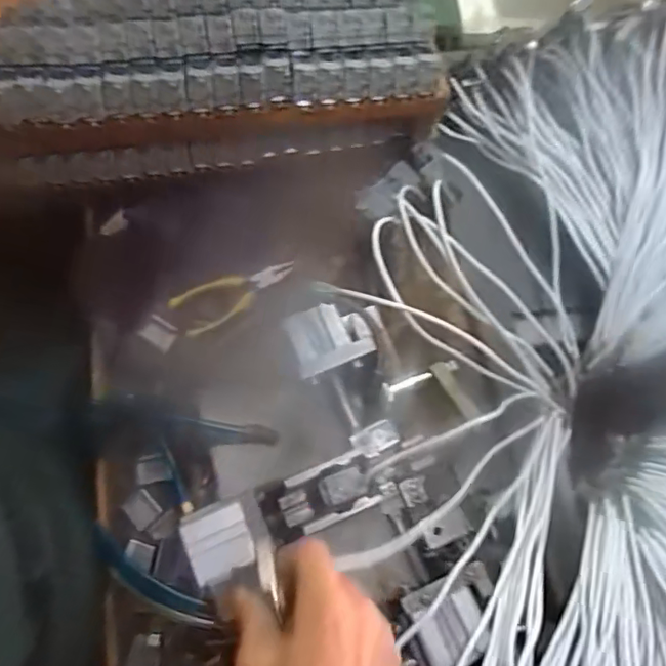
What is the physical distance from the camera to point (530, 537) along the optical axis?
19.47 inches

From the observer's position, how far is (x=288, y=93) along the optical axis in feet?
1.792

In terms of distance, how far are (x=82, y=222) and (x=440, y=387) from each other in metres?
0.396

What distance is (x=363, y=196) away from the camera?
539 mm

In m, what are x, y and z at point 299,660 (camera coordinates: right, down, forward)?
(-0.017, 0.164, 0.296)

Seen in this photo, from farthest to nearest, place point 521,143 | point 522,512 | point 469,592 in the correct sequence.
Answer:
1. point 521,143
2. point 522,512
3. point 469,592

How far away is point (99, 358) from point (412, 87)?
0.391 metres

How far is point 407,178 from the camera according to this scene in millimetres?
602

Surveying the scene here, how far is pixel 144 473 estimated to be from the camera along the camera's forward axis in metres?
0.537

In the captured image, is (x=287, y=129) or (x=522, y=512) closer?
(x=522, y=512)

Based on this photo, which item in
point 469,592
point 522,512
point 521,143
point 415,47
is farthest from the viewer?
point 521,143

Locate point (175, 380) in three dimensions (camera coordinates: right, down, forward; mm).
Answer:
(-147, 44, 551)

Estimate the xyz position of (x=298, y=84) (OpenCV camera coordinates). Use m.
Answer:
(-0.031, -0.228, 0.542)

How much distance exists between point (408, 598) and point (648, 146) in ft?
1.593

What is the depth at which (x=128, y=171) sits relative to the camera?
1.942 feet

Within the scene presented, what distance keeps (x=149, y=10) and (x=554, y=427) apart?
542 millimetres

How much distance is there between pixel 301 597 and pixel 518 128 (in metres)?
0.543

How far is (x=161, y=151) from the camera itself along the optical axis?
0.580 m

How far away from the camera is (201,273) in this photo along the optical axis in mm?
616

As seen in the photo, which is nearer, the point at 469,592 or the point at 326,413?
the point at 469,592

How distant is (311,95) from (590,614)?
506 mm

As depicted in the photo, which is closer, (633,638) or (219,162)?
(633,638)

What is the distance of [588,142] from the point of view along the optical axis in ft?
2.099
